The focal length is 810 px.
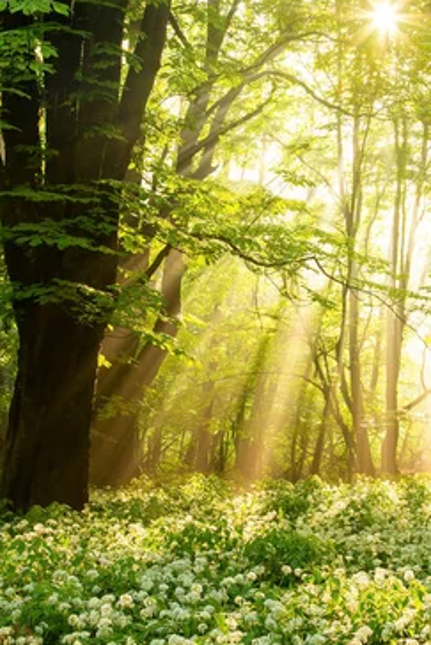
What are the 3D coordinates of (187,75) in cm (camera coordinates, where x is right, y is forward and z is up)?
(-42, 1169, 364)

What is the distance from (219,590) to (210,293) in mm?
23330

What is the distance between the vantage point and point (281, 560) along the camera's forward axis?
759 centimetres

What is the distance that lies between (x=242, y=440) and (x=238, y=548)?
25.4 metres

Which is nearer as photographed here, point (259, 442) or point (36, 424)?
point (36, 424)

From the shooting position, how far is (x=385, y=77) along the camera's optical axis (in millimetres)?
14479

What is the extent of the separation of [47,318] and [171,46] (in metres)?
4.46

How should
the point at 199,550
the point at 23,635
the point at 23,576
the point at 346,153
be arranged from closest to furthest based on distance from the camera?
the point at 23,635 → the point at 23,576 → the point at 199,550 → the point at 346,153

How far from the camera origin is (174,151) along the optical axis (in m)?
17.3

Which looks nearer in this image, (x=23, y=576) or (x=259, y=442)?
(x=23, y=576)

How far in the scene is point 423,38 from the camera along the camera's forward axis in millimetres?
10950

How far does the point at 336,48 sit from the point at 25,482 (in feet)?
31.0

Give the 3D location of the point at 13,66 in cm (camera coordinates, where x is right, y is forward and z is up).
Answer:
(-216, 852, 274)

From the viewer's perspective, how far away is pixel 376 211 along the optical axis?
1190 inches

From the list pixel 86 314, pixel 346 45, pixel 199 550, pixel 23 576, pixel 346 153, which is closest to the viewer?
pixel 23 576

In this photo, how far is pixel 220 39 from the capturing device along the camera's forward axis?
13.7 m

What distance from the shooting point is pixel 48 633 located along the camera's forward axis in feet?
18.9

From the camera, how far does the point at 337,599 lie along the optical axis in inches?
237

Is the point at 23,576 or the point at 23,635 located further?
the point at 23,576

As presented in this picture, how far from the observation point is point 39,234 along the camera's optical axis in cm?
949

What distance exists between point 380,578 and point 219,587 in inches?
53.5

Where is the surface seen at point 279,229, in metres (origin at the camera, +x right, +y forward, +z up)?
(0.91, 11.44, 1.33)

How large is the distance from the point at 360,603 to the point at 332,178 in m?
21.8
